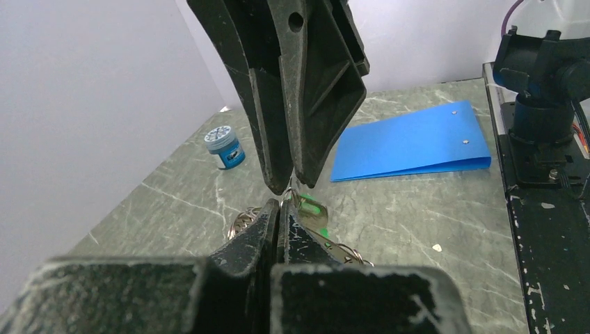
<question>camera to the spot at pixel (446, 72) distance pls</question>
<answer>Around 66.8 cm</answer>
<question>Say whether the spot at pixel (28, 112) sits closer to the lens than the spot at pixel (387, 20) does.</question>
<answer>Yes</answer>
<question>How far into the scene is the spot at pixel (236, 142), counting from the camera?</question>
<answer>Around 61.4 cm</answer>
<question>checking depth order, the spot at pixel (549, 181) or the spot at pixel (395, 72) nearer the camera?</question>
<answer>The spot at pixel (549, 181)</answer>
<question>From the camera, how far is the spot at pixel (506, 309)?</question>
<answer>Around 26.7 cm</answer>
